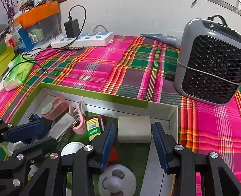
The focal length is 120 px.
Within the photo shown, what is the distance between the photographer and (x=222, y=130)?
0.429ft

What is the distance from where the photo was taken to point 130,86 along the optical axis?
212 millimetres

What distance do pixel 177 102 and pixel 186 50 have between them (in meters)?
0.084

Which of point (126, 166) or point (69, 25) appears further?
point (69, 25)

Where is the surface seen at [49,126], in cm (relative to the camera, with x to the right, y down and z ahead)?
(-9.9, 4.0, 14.0)

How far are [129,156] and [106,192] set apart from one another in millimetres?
53

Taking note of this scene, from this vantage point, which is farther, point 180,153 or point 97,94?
point 97,94

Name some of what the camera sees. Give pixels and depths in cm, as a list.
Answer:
- white block (134,129): 13.3 cm
- grey fan heater (212,70): 12.1 cm

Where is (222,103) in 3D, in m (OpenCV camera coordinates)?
(0.164, 0.010, 0.140)

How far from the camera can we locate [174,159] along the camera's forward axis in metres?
0.068

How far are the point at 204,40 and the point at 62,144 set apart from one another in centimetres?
23.0

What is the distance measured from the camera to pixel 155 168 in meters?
0.116

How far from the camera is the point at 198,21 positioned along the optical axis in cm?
10.2

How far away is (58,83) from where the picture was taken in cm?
23.6

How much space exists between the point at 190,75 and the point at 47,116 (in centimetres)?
22.1

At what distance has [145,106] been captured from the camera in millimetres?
147

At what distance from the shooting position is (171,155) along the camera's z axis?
0.069 m

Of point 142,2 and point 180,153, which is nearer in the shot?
point 180,153
